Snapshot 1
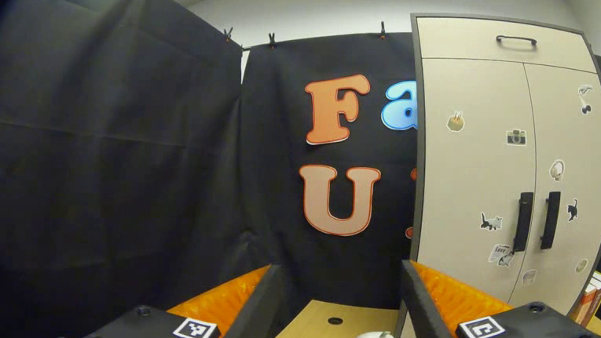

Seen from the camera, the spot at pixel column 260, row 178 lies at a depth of 112 cm.
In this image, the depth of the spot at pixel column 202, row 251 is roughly 86 cm.
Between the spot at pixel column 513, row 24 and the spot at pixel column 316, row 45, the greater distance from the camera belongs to the spot at pixel column 316, row 45.
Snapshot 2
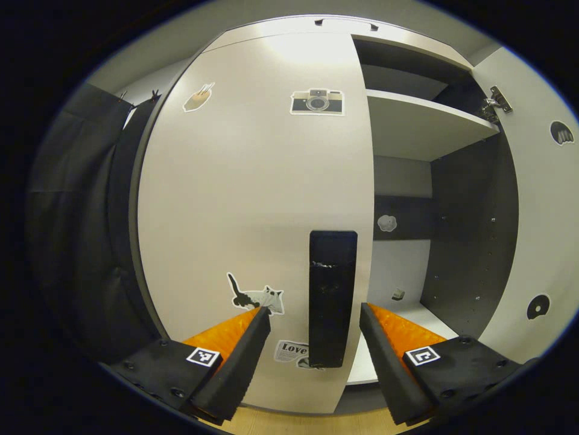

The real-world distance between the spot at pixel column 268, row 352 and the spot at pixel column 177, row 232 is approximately 18 cm.
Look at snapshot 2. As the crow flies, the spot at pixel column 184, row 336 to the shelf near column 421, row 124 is 51 cm.
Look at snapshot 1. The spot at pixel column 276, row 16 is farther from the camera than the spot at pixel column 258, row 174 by 98 cm.
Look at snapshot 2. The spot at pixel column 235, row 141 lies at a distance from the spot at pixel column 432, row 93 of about 49 cm.
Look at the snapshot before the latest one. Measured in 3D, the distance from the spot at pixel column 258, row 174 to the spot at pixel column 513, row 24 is 115 cm.
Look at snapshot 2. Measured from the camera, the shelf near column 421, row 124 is 23 cm away.
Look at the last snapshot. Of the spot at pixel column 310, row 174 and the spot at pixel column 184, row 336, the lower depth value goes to the spot at pixel column 310, row 174.
